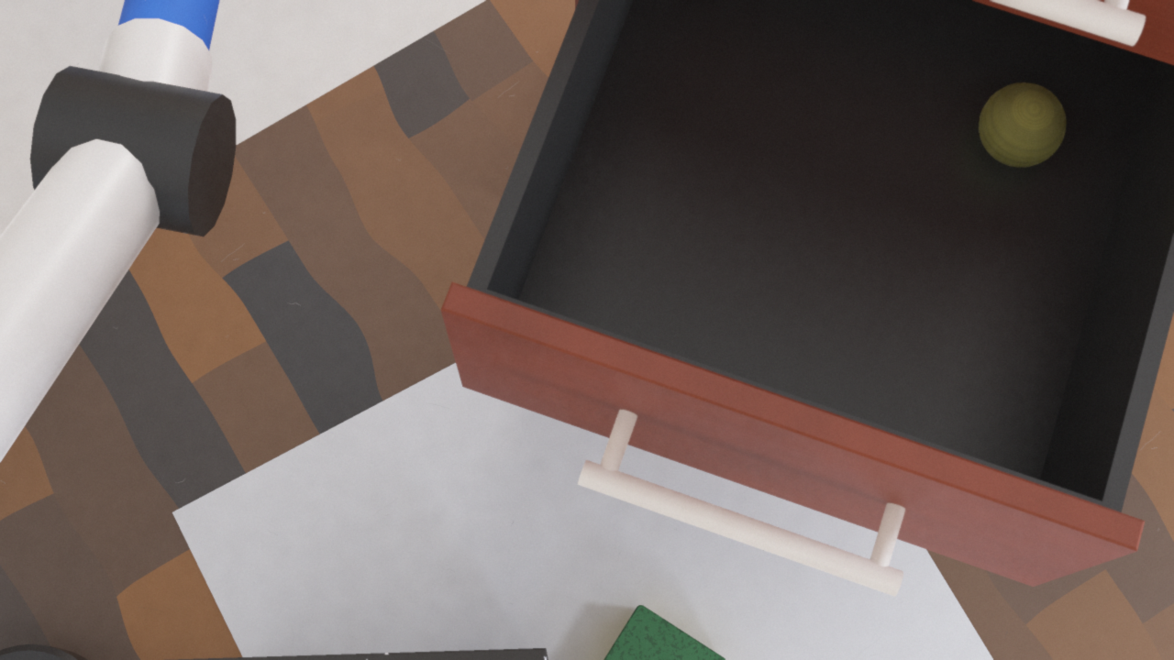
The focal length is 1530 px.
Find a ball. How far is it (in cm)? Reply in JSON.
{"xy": [1022, 125], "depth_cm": 70.5}
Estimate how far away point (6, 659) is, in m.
0.932
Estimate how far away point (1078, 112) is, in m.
0.748
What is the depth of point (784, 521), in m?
0.996
